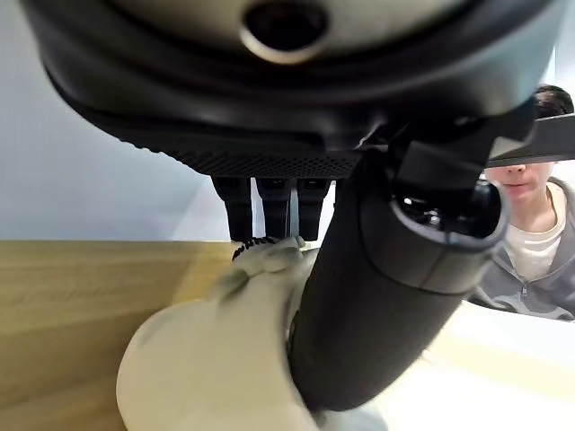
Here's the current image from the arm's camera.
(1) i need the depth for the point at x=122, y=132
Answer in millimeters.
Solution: 61 mm
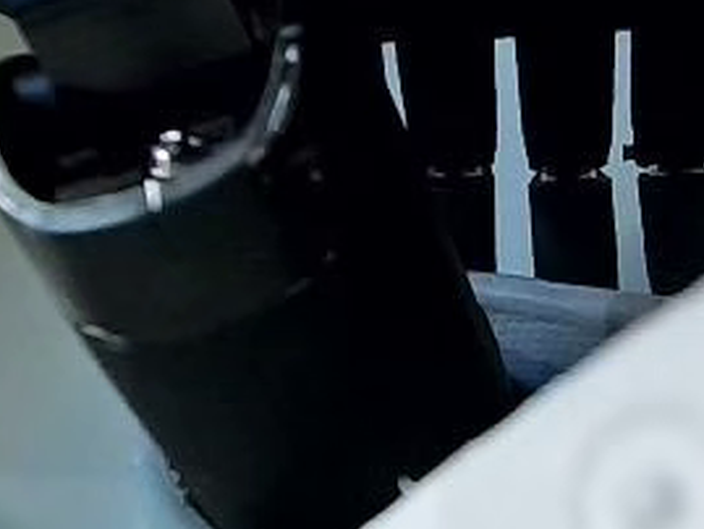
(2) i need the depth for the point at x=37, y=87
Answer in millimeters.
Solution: 57 mm
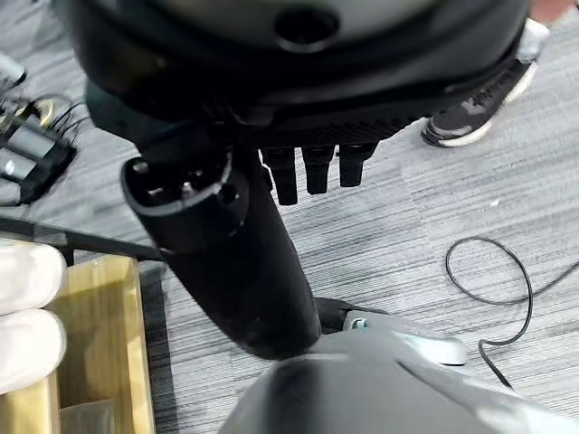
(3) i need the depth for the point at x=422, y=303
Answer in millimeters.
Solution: 519 mm
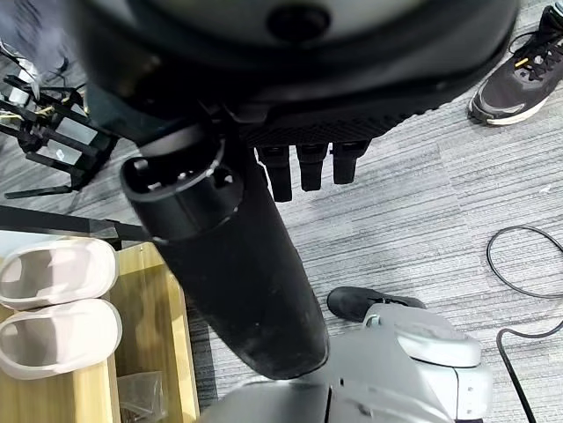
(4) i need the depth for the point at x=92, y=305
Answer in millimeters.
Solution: 369 mm
